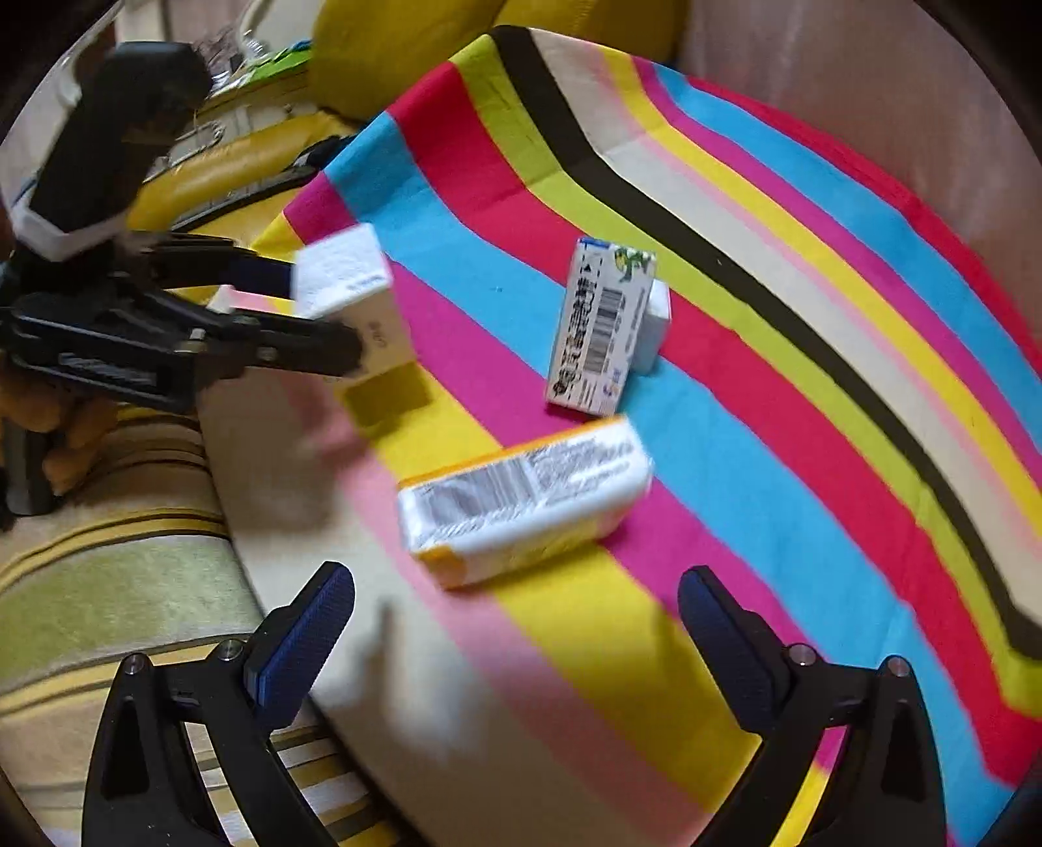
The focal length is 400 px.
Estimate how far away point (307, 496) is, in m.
0.16
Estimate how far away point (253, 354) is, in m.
0.10
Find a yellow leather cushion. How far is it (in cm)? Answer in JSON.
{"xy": [233, 169], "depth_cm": 52.1}
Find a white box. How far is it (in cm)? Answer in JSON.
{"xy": [652, 330], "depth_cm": 17.0}
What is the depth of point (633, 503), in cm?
11.5
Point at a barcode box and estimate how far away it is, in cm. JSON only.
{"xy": [609, 277], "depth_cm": 13.8}
